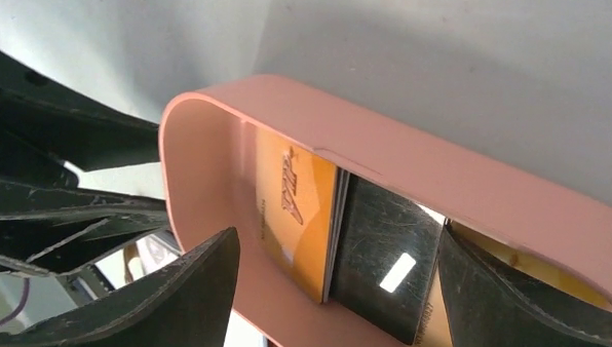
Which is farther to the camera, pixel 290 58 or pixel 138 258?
pixel 138 258

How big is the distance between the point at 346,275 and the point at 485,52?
0.103 m

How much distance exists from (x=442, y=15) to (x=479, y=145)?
0.042 m

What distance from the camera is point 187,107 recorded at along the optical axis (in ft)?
0.579

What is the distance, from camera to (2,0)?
357 mm

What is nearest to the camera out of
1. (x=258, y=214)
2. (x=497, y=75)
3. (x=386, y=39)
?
(x=497, y=75)

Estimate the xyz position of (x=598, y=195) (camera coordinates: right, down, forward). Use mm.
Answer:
(84, 6, 120)

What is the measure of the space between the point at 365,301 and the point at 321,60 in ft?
0.325

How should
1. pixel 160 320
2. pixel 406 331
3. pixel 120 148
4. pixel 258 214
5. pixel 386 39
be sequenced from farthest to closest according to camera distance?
pixel 120 148, pixel 258 214, pixel 406 331, pixel 386 39, pixel 160 320

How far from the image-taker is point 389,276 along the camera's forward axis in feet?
0.550

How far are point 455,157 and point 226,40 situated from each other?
120 millimetres

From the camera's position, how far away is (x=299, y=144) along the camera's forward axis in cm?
13.2

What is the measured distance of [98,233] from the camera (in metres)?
0.231

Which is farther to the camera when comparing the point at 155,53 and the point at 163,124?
the point at 155,53

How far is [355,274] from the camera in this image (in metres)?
0.180

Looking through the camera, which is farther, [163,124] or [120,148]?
[120,148]

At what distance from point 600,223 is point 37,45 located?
37.9 centimetres

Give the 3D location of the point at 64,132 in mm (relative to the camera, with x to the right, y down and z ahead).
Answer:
(-118, -20, 227)

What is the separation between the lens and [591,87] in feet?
0.367

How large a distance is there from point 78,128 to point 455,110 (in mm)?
179

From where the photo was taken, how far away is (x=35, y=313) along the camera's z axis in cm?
79.3

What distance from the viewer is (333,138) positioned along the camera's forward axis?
136mm

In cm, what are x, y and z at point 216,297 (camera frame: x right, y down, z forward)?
(-2.4, 3.4, 12.1)
